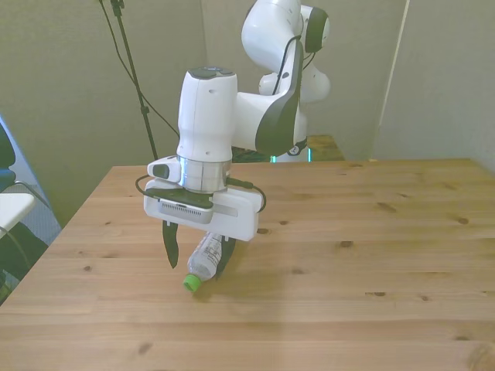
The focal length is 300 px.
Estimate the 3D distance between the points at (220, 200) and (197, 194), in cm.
3.8
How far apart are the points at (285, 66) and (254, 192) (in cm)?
24.8
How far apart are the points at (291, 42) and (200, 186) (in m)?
0.330
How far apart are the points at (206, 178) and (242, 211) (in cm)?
7.6
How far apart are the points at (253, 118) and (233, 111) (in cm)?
5.3
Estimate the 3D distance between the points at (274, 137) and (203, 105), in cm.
12.6
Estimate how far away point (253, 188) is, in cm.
47.0
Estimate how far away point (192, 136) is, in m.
0.433
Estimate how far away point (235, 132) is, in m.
0.499
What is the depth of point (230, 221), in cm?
48.3
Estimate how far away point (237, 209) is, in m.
0.473
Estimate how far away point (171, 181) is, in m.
0.475
